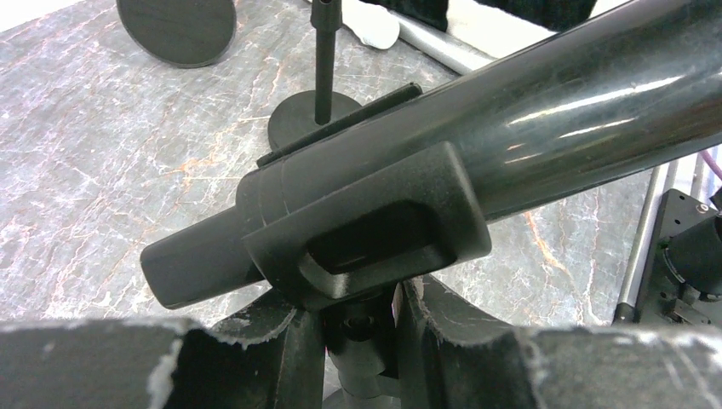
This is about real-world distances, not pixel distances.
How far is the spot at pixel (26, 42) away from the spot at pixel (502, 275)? ~56.8 centimeters
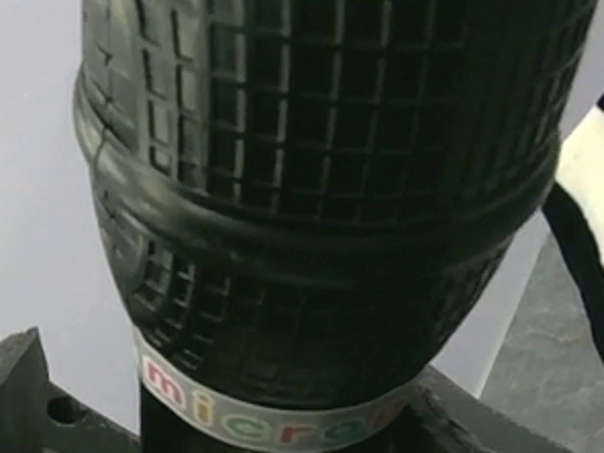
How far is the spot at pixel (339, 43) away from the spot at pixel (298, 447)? ~5.2 centimeters
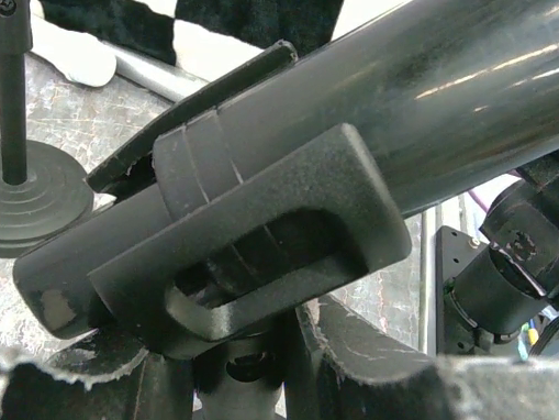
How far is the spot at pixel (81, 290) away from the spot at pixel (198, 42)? ~40.9 centimeters
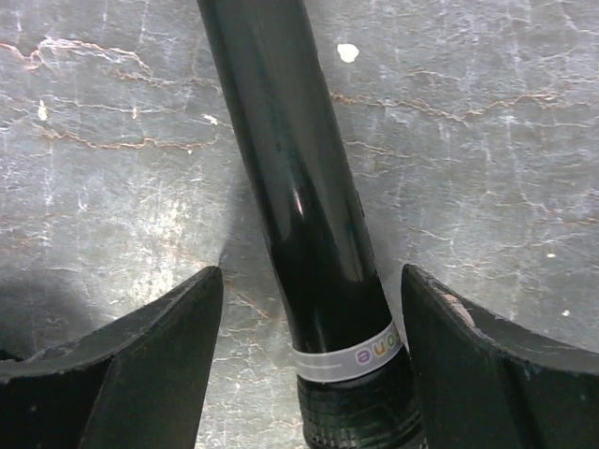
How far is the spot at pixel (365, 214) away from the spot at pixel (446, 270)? ~4.0 centimeters
